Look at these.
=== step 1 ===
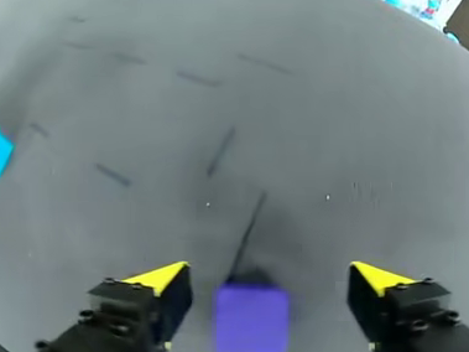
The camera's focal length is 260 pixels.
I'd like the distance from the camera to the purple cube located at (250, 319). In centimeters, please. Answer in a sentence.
The distance between the camera and the purple cube located at (250, 319) comes out to 9.6 cm.
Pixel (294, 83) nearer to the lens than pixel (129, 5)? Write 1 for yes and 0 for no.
1
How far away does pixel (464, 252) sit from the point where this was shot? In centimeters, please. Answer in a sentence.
From where the picture was taken, pixel (464, 252) is about 12.5 cm away.
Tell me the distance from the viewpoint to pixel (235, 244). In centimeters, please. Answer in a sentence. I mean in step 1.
The photo places pixel (235, 244) at a depth of 13.6 cm.
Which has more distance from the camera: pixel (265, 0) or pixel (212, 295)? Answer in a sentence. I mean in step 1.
Of the two, pixel (212, 295) and pixel (265, 0), the farther is pixel (265, 0).
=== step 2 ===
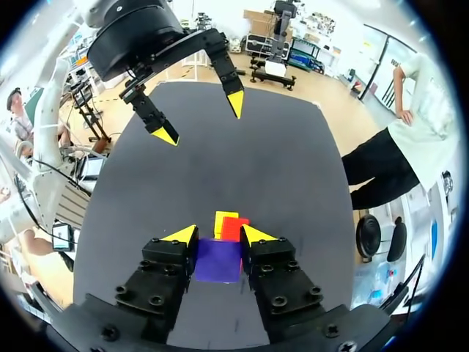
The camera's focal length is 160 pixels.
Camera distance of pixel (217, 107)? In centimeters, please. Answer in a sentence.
Pixel (217, 107) sits 45.0 cm from the camera.
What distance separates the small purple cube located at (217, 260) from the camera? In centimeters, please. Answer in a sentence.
The small purple cube located at (217, 260) appears at a camera distance of 9.2 cm.
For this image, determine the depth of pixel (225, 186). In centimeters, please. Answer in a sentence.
The photo places pixel (225, 186) at a depth of 32.1 cm.
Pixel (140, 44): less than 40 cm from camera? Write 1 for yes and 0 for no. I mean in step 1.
1
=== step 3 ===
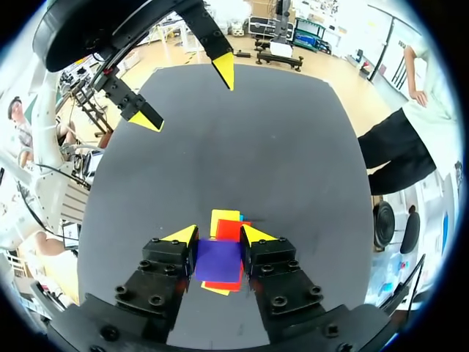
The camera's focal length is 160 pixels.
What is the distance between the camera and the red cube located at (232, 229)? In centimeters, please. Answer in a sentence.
The distance between the lens and the red cube located at (232, 229) is 13.0 cm.
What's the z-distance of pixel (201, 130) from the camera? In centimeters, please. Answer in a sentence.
The depth of pixel (201, 130) is 32.5 cm.
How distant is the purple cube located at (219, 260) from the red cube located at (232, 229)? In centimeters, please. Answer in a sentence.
From the red cube located at (232, 229) to the purple cube located at (219, 260) it is 4.1 cm.
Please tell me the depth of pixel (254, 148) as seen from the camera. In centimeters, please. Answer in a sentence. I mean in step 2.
The range from the camera to pixel (254, 148) is 37.7 cm.
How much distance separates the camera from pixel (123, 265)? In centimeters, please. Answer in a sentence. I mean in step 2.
Seen from the camera, pixel (123, 265) lies at a depth of 21.5 cm.
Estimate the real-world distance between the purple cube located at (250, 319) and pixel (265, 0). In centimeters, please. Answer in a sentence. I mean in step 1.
In the real scene, the purple cube located at (250, 319) and pixel (265, 0) are separated by 25.0 cm, point to point.
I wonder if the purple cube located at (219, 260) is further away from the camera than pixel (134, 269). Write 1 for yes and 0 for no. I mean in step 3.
0
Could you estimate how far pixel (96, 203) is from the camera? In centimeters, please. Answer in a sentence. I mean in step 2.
The photo places pixel (96, 203) at a depth of 27.2 cm.
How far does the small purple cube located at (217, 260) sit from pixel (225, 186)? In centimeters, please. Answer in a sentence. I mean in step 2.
The distance separating pixel (225, 186) and the small purple cube located at (217, 260) is roughly 23.1 cm.
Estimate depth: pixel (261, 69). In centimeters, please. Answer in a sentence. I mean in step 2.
The photo places pixel (261, 69) at a depth of 194.5 cm.
